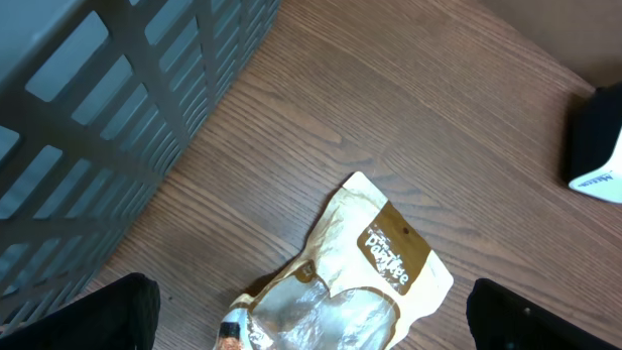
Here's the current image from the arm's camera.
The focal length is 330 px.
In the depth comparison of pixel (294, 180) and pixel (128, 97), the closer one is pixel (128, 97).
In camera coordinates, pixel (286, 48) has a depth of 35.0cm.
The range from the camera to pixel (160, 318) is 28.6cm.
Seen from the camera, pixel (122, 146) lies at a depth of 14.8cm.
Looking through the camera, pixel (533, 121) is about 39.5cm away.
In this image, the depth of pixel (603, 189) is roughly 36.0cm.
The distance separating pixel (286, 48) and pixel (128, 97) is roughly 25.0cm.
